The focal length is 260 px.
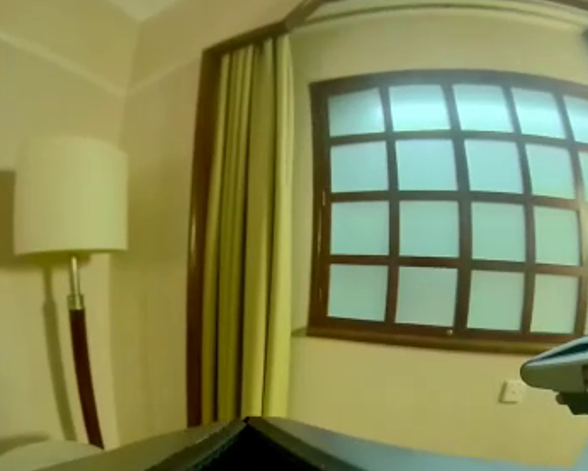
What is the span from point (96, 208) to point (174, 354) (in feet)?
2.125

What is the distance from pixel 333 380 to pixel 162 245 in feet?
3.004

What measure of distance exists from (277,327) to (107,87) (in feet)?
4.824

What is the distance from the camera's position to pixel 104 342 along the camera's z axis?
982 mm

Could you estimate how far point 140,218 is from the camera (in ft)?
3.439

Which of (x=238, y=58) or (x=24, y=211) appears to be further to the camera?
(x=238, y=58)

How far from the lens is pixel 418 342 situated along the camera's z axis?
0.898 m

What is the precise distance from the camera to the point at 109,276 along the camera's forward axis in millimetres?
1068

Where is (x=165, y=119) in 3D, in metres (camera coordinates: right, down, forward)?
(-0.563, -0.557, 1.080)

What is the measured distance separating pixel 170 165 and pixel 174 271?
1.496ft

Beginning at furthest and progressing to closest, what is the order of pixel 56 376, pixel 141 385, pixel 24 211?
pixel 141 385
pixel 56 376
pixel 24 211

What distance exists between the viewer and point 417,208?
3.294ft

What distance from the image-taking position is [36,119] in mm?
741

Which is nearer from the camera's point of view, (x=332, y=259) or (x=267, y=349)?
(x=267, y=349)

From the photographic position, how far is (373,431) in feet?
2.866

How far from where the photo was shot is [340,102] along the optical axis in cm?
115.5

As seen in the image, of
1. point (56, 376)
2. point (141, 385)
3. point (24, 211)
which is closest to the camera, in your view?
point (24, 211)

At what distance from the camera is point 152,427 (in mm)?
884

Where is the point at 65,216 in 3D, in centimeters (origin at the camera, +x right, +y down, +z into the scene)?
(-65.0, -8.6, 57.9)

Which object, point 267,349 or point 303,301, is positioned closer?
point 267,349

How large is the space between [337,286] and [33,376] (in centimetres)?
133.4

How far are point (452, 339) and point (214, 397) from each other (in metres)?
0.965

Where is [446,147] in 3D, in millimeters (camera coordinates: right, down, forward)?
(613, -368, 1002)
